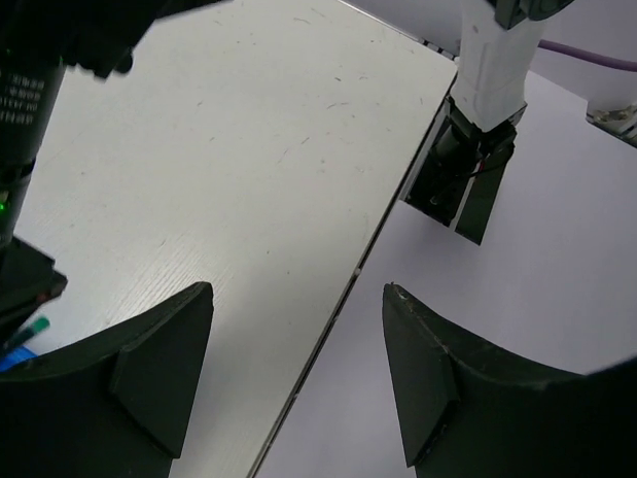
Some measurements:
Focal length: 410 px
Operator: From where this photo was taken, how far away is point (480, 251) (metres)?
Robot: 0.546 metres
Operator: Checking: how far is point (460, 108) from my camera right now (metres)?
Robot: 0.468 metres
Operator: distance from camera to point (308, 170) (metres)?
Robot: 0.546 metres
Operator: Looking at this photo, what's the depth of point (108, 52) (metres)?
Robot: 0.136 metres
